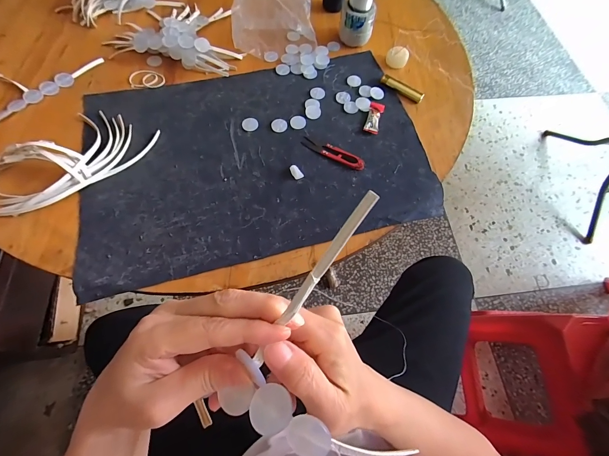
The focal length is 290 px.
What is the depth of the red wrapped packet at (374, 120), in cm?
48.7
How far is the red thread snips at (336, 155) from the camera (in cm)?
44.9
